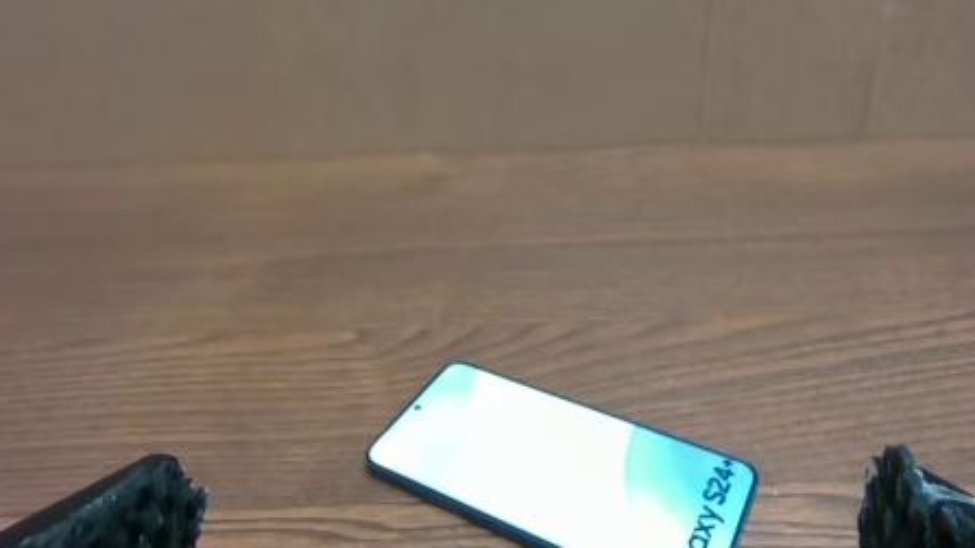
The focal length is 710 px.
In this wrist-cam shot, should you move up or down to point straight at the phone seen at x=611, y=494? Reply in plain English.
The answer is down.
